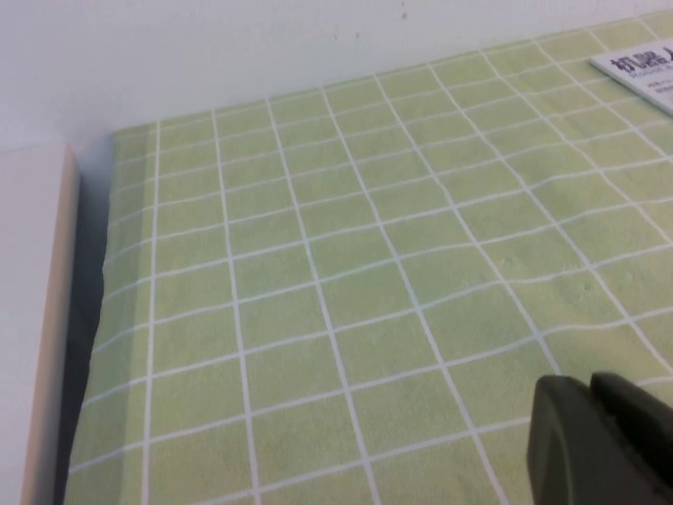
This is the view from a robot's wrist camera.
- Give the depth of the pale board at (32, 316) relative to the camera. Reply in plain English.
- Its depth is about 40.5 cm.
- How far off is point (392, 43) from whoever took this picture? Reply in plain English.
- I'd say 59.0 cm.
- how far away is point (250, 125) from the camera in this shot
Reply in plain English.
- That's 56.0 cm.
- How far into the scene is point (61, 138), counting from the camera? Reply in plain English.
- Close to 58.1 cm.
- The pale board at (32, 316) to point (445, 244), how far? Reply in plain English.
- Approximately 26.5 cm.
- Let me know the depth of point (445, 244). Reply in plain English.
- Roughly 40.1 cm from the viewpoint.
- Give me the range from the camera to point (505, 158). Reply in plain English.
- Looks like 46.5 cm.
